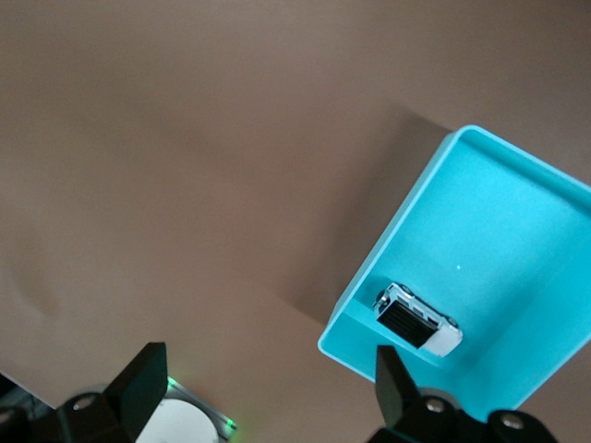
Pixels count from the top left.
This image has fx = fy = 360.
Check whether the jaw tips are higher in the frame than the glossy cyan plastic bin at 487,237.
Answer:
no
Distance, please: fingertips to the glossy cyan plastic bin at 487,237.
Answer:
16.0 inches
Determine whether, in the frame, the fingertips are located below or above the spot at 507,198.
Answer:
below
